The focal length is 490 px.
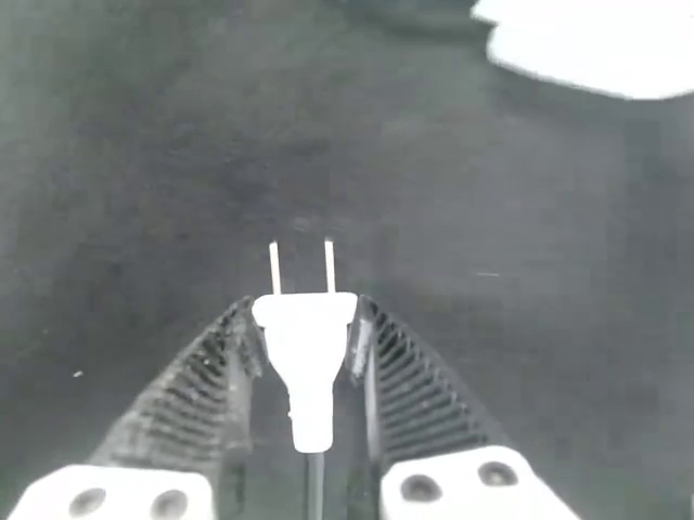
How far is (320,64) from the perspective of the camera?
13.3cm

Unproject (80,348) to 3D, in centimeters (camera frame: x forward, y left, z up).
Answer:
(14.2, 7.4, -2.7)

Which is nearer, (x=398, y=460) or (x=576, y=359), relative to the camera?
(x=398, y=460)

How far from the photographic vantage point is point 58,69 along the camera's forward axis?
13.2 cm

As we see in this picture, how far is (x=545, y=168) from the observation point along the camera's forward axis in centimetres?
13.7

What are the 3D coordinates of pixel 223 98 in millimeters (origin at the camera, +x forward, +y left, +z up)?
(133, 32, 42)

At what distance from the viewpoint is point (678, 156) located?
0.14m

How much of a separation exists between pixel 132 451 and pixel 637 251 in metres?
0.14

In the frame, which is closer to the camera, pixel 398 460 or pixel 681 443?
pixel 398 460

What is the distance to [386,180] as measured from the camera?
13.7cm

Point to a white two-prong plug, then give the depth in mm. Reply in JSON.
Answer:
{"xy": [301, 347], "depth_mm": 120}

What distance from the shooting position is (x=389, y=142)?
0.14m

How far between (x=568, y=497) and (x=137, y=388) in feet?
0.43

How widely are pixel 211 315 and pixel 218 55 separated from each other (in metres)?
0.07

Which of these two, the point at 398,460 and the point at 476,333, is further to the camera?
the point at 476,333

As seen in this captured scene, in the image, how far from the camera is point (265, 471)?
14.7 cm

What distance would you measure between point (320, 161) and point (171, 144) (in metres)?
0.04

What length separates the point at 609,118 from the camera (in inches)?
5.32
